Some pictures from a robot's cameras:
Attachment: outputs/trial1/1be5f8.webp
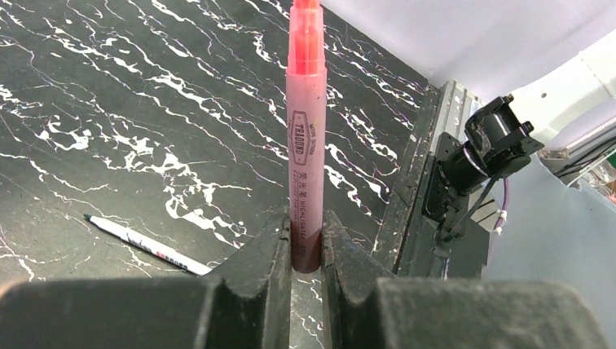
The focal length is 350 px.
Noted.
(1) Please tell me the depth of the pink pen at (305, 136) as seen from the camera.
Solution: Depth: 0.099 m.
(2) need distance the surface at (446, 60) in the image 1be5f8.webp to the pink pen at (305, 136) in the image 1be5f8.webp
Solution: About 0.710 m.
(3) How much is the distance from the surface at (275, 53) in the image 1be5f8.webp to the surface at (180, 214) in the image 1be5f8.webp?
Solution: Straight line: 0.311 m.
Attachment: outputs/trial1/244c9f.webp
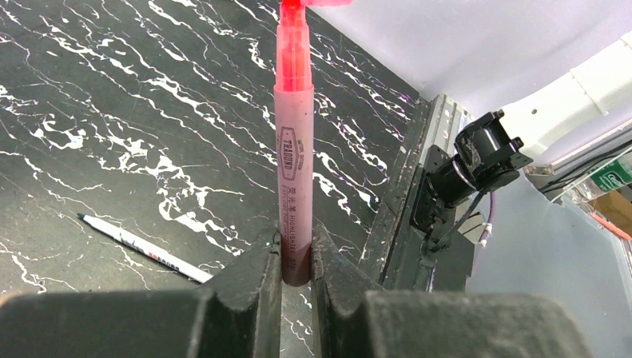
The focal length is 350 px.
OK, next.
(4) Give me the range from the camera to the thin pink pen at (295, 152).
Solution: Around 0.099 m.
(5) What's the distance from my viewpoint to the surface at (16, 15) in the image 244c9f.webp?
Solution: The surface at (16, 15) in the image 244c9f.webp sits about 0.361 m away.
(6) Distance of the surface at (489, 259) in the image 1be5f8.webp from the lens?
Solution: That's 0.491 m.
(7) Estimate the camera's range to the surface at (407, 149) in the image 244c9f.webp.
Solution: Close to 0.590 m.
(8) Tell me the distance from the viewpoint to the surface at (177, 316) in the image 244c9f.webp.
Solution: The camera is 0.032 m from the surface at (177, 316) in the image 244c9f.webp.
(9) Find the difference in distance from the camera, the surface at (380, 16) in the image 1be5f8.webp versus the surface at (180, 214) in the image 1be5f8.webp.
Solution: Estimated 0.360 m.
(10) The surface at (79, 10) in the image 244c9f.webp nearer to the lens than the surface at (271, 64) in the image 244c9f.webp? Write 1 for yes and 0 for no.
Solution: 1
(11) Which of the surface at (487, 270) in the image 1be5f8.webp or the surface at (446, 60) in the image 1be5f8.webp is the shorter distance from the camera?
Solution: The surface at (487, 270) in the image 1be5f8.webp.
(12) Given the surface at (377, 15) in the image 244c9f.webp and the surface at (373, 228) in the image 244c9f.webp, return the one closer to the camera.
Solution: The surface at (373, 228) in the image 244c9f.webp is the nearer one.
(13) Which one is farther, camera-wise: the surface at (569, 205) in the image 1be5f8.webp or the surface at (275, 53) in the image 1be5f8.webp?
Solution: The surface at (569, 205) in the image 1be5f8.webp is further.
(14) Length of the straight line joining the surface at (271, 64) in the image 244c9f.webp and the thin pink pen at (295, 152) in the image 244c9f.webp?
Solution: Somewhere around 0.471 m.
